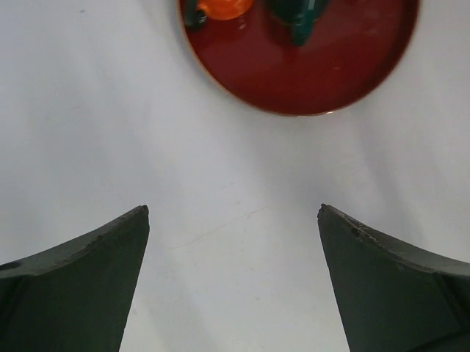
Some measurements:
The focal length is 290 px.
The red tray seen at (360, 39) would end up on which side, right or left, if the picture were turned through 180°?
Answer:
left
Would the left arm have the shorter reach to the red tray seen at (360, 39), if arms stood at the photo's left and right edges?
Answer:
no
